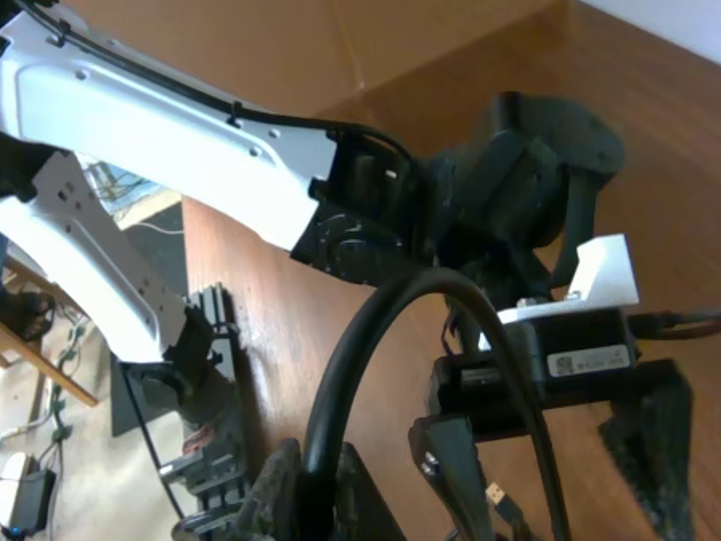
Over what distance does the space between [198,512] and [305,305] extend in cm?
27.5

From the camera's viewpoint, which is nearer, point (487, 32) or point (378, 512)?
point (378, 512)

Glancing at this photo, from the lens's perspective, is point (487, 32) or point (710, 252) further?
point (487, 32)

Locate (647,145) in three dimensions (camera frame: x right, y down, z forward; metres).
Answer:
(0.358, -0.157, 0.678)

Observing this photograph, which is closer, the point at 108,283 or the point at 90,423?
the point at 108,283

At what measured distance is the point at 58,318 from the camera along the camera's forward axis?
212.4 cm

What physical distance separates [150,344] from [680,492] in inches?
14.90

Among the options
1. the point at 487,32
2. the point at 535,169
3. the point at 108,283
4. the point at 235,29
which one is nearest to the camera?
the point at 535,169

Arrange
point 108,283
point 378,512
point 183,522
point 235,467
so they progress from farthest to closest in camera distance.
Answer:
point 235,467
point 183,522
point 108,283
point 378,512

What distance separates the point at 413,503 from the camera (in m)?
0.473

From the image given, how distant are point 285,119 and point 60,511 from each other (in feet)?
5.636

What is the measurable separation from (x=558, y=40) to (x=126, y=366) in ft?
2.756

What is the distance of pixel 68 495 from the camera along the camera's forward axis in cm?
155.2

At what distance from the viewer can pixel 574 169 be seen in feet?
0.855

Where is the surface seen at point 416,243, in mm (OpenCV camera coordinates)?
(32, -16, 308)

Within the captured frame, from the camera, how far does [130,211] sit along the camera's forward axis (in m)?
2.520

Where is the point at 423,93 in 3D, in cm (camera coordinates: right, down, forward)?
(10.7, -30.8, 92.0)

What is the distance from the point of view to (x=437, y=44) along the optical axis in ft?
3.168

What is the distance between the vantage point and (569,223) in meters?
0.272

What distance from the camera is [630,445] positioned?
0.271 meters

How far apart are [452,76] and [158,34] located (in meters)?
0.499

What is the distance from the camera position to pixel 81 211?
36.1cm

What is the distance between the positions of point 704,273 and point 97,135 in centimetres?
55.6
